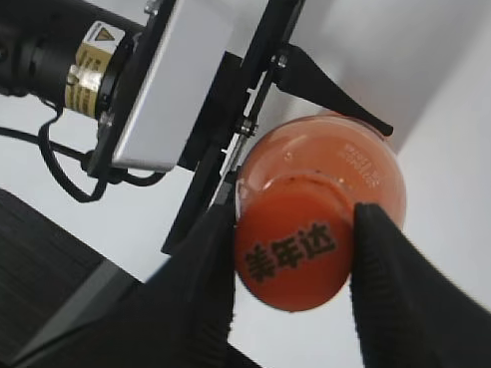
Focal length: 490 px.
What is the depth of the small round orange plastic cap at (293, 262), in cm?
11.9
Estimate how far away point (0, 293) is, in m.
1.243
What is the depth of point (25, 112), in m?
0.393
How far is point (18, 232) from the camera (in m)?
1.212
